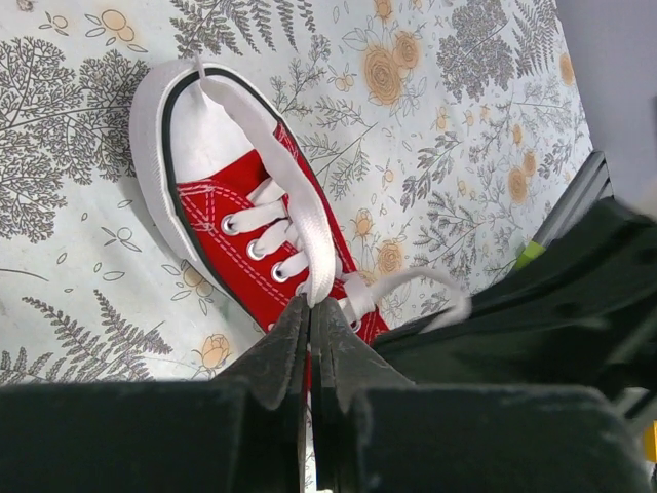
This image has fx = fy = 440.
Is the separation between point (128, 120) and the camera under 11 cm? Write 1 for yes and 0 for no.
0
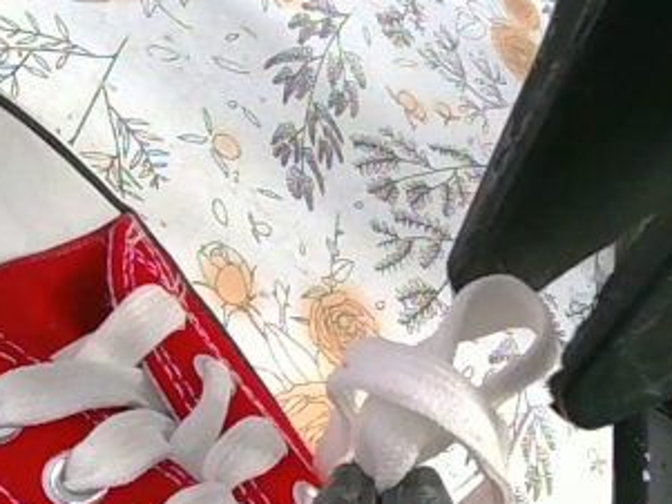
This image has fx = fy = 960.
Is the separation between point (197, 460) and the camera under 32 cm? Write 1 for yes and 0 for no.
1
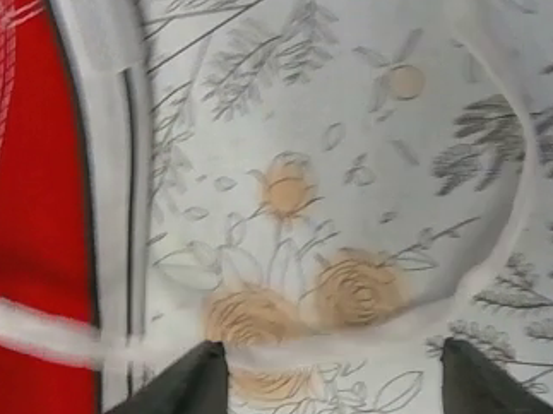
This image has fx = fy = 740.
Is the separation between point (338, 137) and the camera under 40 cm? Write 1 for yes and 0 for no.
1
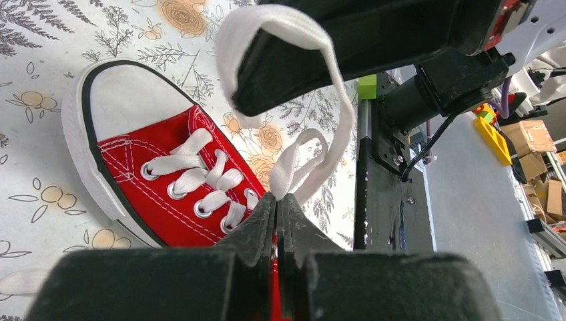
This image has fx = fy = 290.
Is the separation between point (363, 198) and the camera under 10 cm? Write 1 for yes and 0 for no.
0
